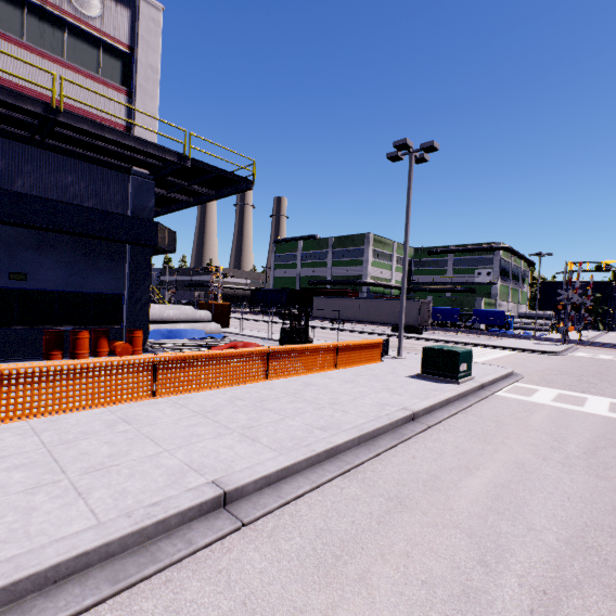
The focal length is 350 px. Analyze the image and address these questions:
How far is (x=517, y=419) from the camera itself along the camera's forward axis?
8579mm

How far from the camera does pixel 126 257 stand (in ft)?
49.9

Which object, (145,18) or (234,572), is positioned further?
(145,18)

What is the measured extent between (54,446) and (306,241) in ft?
212

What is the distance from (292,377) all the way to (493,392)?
22.0 feet

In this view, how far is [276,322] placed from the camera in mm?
44024

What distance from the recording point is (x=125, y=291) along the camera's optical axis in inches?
599

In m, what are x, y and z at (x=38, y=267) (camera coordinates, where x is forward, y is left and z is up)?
(13.10, 9.78, 1.47)

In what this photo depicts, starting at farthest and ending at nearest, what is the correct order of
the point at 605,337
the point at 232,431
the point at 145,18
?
the point at 605,337
the point at 145,18
the point at 232,431

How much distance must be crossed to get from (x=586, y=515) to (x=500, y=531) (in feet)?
4.78

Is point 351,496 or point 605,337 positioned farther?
point 605,337

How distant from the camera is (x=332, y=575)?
10.9 ft

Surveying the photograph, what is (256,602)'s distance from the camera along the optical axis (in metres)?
3.00

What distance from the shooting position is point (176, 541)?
3643 millimetres

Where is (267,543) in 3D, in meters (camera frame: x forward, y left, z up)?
(3.75, 0.44, -2.57)

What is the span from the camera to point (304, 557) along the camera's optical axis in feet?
11.6

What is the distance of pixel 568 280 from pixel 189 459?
45.8 metres

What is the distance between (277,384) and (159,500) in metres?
6.10

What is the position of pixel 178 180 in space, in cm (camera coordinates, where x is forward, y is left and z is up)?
(1640, 594, 587)

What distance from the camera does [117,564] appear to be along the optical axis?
130 inches

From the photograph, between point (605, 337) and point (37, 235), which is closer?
point (37, 235)

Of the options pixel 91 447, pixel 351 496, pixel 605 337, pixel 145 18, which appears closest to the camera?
pixel 351 496

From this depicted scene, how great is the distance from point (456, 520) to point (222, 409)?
4.95 metres
